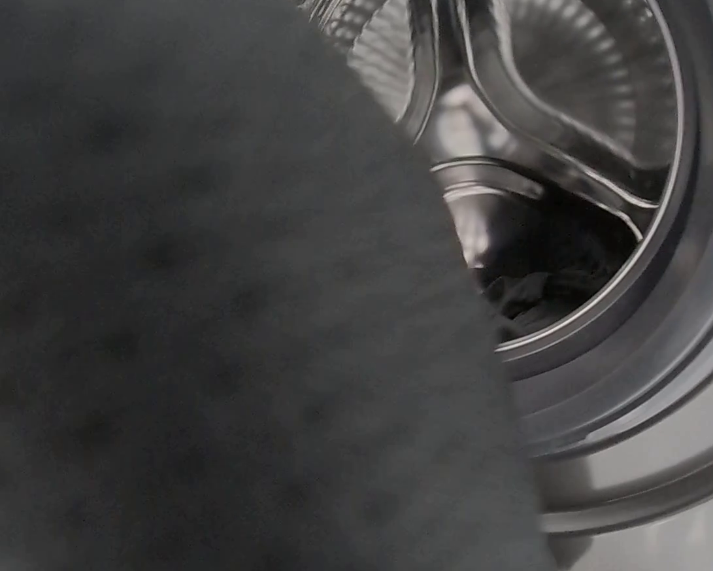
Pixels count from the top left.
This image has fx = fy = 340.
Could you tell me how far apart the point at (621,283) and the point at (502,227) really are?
It comes to 25.2 centimeters.
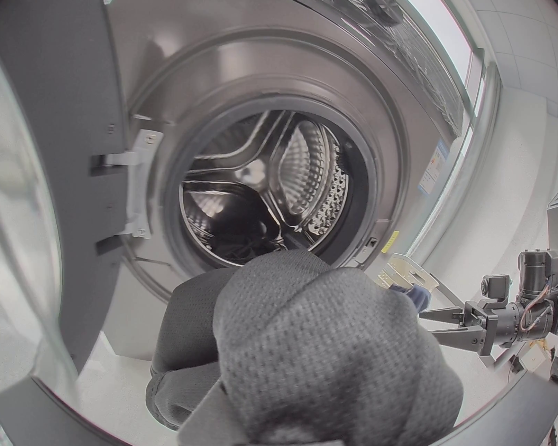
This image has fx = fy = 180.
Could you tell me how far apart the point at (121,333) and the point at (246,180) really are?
It comes to 47.1 centimeters.
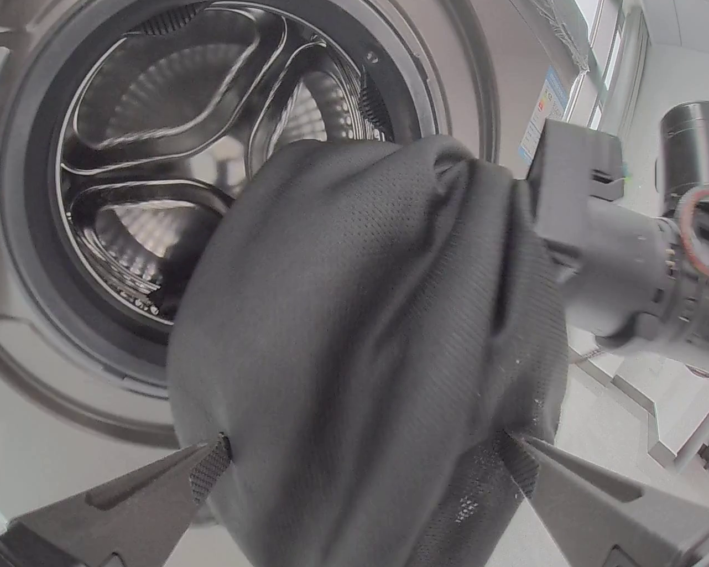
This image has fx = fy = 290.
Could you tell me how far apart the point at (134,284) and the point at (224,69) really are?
It comes to 35.2 centimeters.
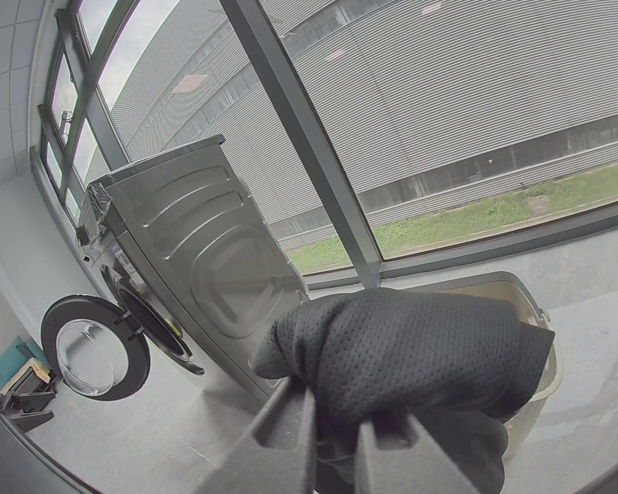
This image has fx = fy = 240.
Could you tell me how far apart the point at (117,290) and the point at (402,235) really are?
It comes to 109.4 centimeters.
